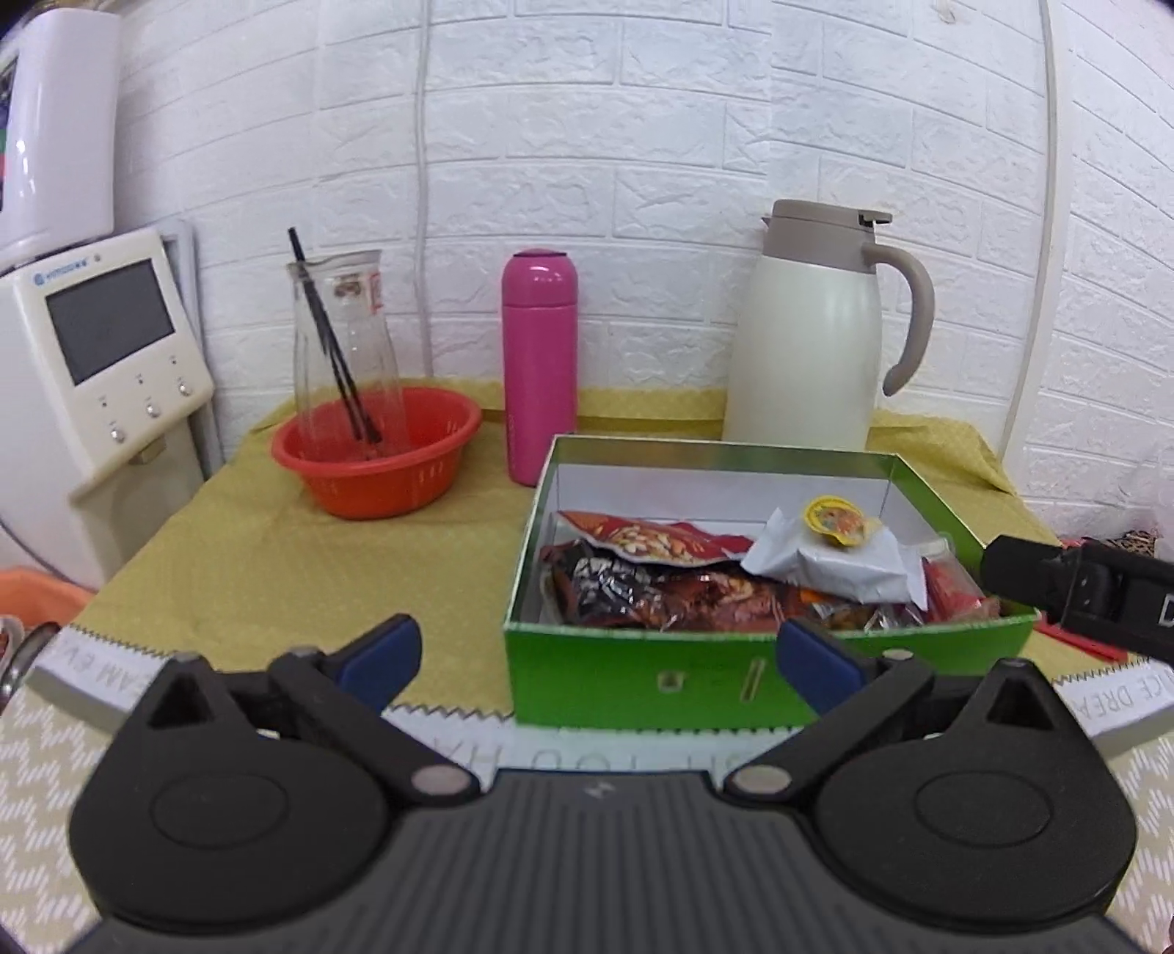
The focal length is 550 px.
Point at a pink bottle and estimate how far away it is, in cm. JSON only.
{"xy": [540, 279], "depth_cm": 39.3}
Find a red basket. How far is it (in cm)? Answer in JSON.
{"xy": [397, 485], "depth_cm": 38.7}
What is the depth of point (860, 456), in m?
0.394
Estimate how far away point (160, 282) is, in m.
0.411
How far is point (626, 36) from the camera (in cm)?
36.1
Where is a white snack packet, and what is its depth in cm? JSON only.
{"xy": [878, 571], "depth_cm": 25.3}
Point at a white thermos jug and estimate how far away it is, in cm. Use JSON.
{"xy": [805, 369], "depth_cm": 38.9}
